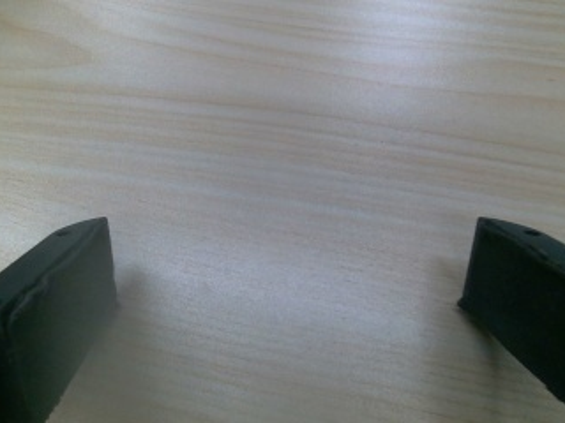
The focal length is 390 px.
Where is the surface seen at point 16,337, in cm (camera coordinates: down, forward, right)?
(1.7, 4.9, -3.6)

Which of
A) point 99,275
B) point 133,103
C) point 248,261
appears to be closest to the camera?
point 99,275

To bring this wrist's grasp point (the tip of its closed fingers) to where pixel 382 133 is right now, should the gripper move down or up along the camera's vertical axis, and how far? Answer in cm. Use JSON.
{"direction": "up", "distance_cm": 3.2}

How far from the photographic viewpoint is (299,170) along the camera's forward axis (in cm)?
11.8

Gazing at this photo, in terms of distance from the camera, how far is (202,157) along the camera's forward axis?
0.12 metres

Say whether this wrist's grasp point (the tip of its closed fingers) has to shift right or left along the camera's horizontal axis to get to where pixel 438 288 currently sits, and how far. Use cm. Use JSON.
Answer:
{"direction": "right", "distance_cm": 4.0}

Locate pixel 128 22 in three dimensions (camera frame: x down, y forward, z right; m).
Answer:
(-0.073, 0.143, -0.060)

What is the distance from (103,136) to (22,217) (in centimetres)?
3.4

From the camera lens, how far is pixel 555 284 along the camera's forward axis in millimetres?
68

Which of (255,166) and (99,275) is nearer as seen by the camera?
(99,275)

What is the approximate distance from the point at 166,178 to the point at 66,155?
33 millimetres

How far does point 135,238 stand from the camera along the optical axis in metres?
0.10

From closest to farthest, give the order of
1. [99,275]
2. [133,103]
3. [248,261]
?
[99,275]
[248,261]
[133,103]

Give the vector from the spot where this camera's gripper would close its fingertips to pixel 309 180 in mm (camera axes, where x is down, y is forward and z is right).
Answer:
(-16, 3, 7)

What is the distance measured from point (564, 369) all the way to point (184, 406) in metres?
0.07

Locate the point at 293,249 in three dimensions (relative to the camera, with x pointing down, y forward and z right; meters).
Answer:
(0.010, 0.106, 0.003)

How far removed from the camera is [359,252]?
4.21 inches

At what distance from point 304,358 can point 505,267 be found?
48mm

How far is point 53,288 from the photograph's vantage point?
2.28 inches

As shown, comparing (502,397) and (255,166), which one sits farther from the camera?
(255,166)

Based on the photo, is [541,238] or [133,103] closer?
[541,238]

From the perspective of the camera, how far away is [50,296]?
57 mm

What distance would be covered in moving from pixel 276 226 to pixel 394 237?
33 mm

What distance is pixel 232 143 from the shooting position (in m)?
0.12

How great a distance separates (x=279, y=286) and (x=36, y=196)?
0.248 feet

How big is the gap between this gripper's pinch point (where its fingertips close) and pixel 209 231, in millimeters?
22

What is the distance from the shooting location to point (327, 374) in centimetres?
9.2
